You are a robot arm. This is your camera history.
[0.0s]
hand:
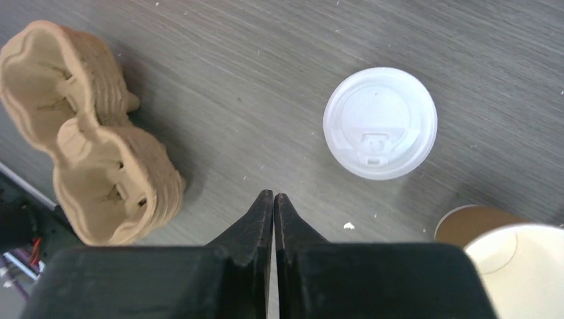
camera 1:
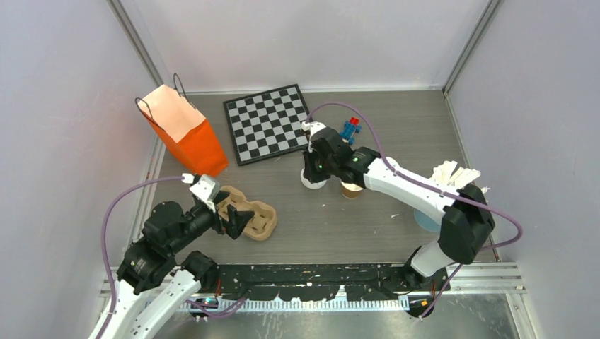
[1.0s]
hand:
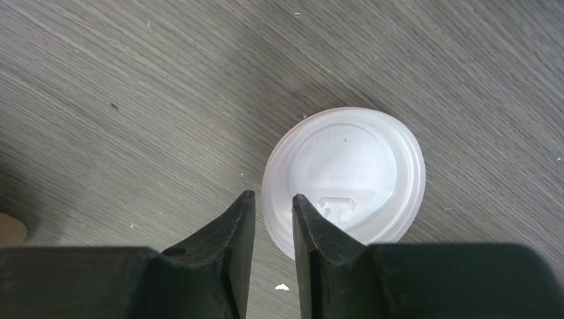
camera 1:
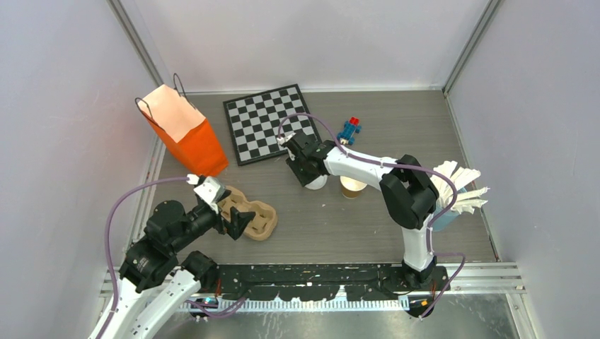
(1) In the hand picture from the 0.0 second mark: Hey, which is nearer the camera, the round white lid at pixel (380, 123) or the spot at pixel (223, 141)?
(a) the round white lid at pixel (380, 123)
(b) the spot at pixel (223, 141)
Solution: a
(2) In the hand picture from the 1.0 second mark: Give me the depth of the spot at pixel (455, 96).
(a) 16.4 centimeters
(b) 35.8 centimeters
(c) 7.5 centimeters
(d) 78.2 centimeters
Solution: a
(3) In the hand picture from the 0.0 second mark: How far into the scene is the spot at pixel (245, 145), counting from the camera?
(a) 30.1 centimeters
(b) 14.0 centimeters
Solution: a
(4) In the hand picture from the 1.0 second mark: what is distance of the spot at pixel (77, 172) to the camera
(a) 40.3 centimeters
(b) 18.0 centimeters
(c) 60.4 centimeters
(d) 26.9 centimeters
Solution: b
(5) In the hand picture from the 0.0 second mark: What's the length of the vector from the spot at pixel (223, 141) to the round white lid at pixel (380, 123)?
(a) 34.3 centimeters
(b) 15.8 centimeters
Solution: b
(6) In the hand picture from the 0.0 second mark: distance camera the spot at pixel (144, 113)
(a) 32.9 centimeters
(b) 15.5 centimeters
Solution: a
